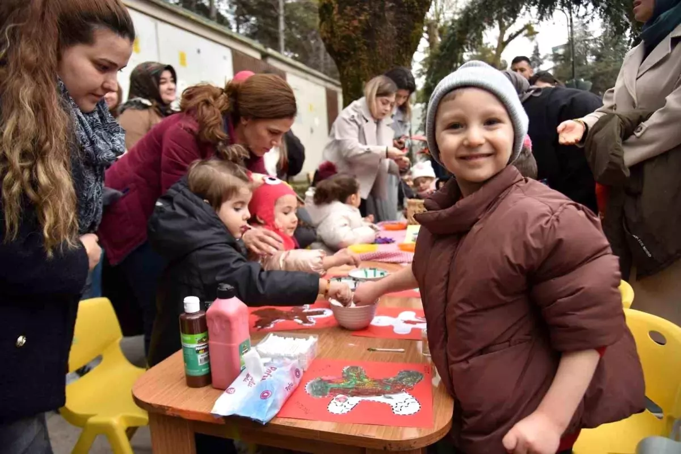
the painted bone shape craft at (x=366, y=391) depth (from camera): 128 centimeters.
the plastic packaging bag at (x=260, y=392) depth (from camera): 122 centimeters.
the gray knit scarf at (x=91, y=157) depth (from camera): 134 centimeters.
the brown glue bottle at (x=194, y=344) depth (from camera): 129 centimeters.
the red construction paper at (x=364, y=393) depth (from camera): 127 centimeters.
